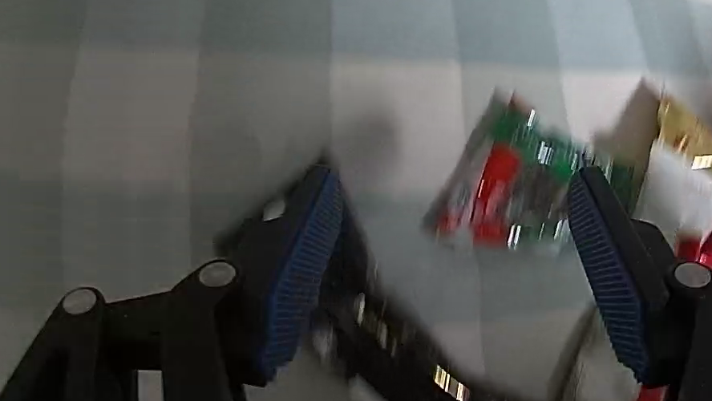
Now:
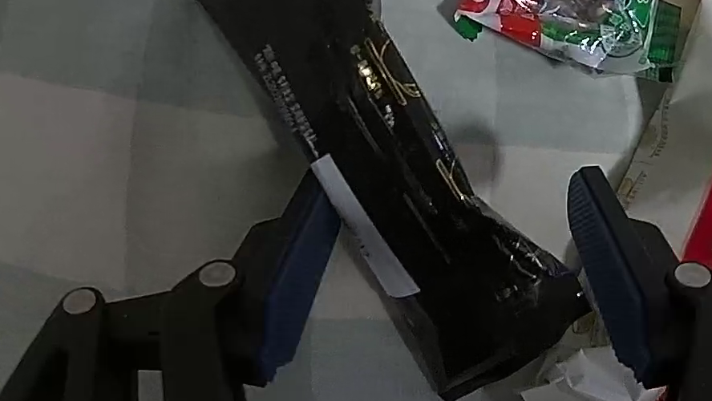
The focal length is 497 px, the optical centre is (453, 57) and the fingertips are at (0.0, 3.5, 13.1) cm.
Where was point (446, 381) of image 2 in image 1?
out of view
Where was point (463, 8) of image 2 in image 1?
[442, 223]
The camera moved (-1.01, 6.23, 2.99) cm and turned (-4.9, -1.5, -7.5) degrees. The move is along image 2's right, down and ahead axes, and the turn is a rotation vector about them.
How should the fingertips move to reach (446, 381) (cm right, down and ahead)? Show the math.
Same point in image 1: out of view, so can't triangulate
Depth ≈ 12.1 cm
Right of the camera ≈ -0.2 cm
Down from the camera ≈ 9.3 cm
From the fingertips = (right, down, depth) − fingertips = (-0.2, 9.3, 12.1) − (0.0, 3.5, 13.1) = (-0.2, 5.8, -1.0) cm
Between the fingers? no
